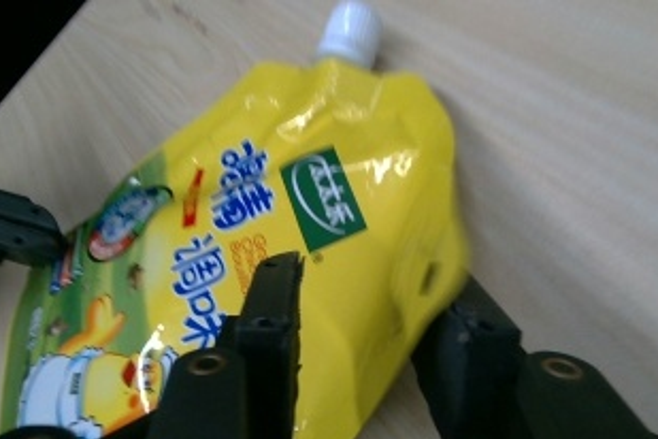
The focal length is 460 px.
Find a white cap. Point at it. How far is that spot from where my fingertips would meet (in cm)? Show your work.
Where the fingertips would meet: pixel (346, 282), depth ≈ 11.2 cm
White cap: pixel (348, 28), depth ≈ 16.2 cm
Forward = object depth - fingertip depth = 16.2 - 11.2 = 5.0 cm
Right of the fingertips ≈ 0.4 cm
Down from the fingertips ≈ -8.6 cm
Distance = sqrt(forward^2 + right^2 + down^2) = sqrt(5.0^2 + 0.4^2 + (-8.6)^2) = 10.0 cm
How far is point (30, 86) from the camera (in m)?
0.344
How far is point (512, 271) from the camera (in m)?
0.125
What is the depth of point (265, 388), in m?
0.072
